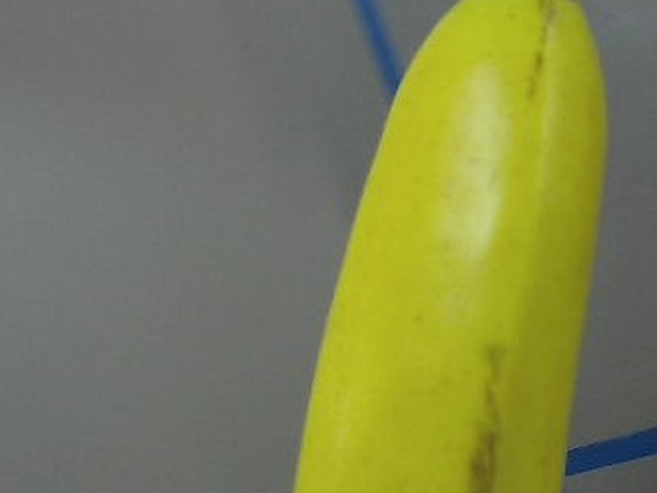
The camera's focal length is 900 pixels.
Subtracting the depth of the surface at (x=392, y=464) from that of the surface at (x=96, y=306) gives 14 inches.
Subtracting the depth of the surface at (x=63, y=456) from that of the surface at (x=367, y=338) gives -14 inches.
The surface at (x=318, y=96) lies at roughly 17 inches from the camera.
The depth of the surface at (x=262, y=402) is 17 inches.
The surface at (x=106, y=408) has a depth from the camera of 19 inches.
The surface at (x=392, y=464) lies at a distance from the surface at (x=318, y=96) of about 13 inches.
